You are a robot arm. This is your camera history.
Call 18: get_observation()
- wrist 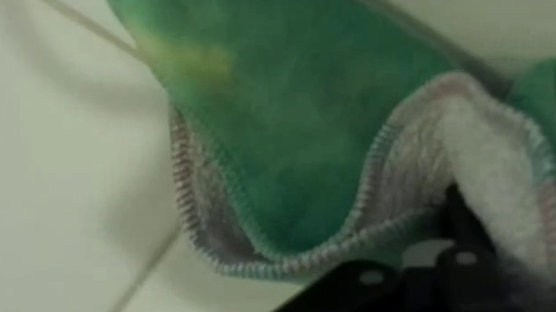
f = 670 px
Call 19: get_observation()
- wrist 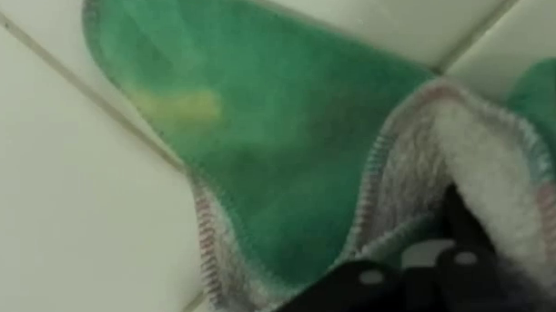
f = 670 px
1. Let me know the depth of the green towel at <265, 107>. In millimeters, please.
About 172 mm.
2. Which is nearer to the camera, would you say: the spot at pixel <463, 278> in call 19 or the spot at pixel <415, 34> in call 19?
Looks like the spot at pixel <463, 278> in call 19.
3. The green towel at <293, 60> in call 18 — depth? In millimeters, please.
The camera is 153 mm from the green towel at <293, 60> in call 18.
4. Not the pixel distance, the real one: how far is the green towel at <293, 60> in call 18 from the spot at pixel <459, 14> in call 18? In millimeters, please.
Straight line: 42 mm.
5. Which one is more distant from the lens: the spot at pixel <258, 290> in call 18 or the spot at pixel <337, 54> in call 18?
the spot at pixel <258, 290> in call 18
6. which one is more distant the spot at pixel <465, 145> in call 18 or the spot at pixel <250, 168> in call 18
It would be the spot at pixel <250, 168> in call 18.
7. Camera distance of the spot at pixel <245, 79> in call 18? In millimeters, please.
Somewhere near 155 mm.
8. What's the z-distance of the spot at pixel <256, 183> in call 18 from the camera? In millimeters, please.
About 165 mm.
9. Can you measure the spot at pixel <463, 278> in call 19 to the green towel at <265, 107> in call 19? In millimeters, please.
About 74 mm apart.
